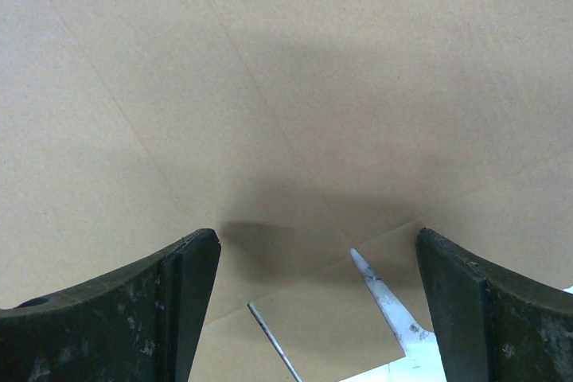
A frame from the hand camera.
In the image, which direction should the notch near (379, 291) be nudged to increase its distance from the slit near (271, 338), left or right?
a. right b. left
a
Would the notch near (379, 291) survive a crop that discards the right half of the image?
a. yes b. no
b
